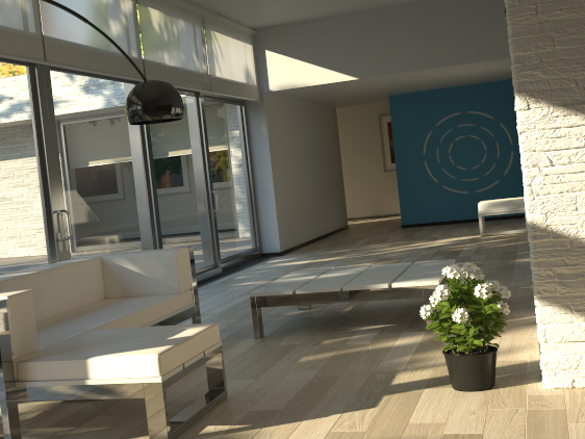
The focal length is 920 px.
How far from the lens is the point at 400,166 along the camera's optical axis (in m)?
15.4

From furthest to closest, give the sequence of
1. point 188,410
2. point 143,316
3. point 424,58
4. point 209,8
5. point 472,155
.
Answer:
1. point 472,155
2. point 424,58
3. point 209,8
4. point 143,316
5. point 188,410

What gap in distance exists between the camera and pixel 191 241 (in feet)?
32.2

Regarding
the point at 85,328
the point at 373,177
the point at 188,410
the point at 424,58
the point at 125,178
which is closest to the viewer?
the point at 188,410

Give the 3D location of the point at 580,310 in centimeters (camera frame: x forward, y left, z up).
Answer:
(407, -122, -39)

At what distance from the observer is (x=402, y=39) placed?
11.8m

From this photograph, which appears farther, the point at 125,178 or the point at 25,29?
the point at 125,178

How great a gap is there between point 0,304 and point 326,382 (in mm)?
1672

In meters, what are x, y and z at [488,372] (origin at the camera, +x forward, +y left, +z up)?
(4.19, -0.86, -0.68)

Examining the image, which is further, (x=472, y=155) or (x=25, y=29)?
(x=472, y=155)

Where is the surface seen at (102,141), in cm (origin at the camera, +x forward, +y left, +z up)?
(775, 162, 66)

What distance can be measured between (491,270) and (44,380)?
5441mm

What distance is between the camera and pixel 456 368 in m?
4.20

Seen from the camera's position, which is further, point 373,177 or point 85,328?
point 373,177

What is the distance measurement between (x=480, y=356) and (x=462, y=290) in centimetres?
30

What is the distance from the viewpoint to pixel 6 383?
3.85 meters

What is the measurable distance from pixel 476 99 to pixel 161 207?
746 cm

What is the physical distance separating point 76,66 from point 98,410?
11.9ft

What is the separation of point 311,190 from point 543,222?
411 inches

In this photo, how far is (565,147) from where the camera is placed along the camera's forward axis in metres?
4.03

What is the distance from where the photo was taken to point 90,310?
5443mm

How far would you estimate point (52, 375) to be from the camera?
3.88 metres

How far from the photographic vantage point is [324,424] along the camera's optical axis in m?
3.85
